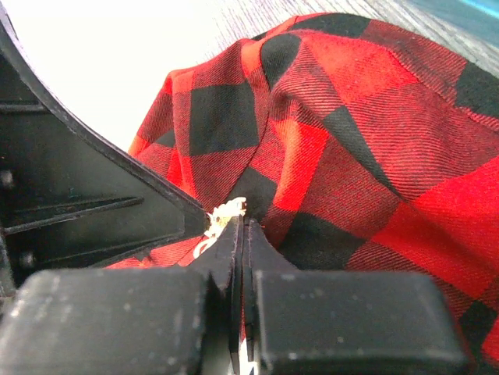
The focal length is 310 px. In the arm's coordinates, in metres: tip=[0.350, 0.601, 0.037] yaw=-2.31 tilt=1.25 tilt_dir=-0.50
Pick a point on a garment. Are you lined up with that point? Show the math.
Garment: at (354, 129)
Spot straight below the gripper: (249, 225)
Gap right in the picture ≈ 0.065 m
Gap up in the picture ≈ 0.020 m
Picture right, in the arm's axes = (cos(yaw), sin(yaw)) = (cos(-2.31), sin(-2.31)) = (-0.674, -0.739)
Picture up, in the arm's axes = (-sin(yaw), cos(yaw)) = (0.739, -0.674)
Move = gap right * picture right + gap up * picture up = 0.065 * (-0.674, -0.739) + 0.020 * (0.739, -0.674) = (-0.029, -0.062) m
Goal = tip + move = (0.350, 0.601) + (-0.029, -0.062) = (0.321, 0.539) m
Length of the move = sqrt((-0.029)^2 + (-0.062)^2) = 0.068 m
Lined up (within 0.02 m)? 0.068 >= 0.02, so no
